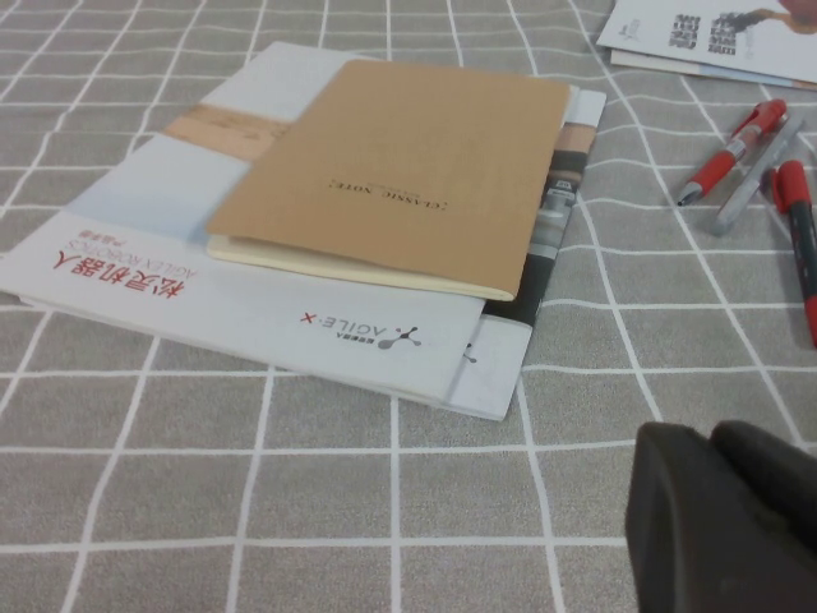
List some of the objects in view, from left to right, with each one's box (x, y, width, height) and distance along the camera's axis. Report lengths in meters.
brown notebook: [207, 60, 365, 240], 0.392 m
red pen: [677, 98, 109, 108], 0.458 m
gray pen: [711, 112, 92, 124], 0.391 m
red pen: [771, 161, 46, 185], 0.396 m

